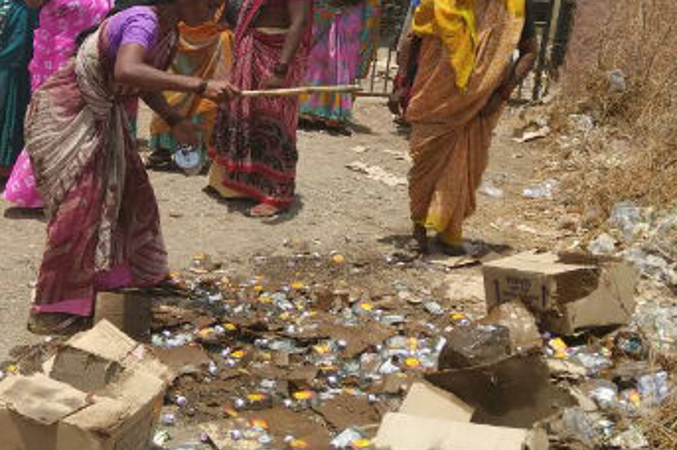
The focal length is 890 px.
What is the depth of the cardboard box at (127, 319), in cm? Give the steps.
Edges: (93, 315), (153, 315)
Real span ≈ 25.1 cm
Span in the image = 153 - 93 = 60 px
Depth = focal length * real span / span in the image = 890 * 25.1 / 60 = 372.3 cm
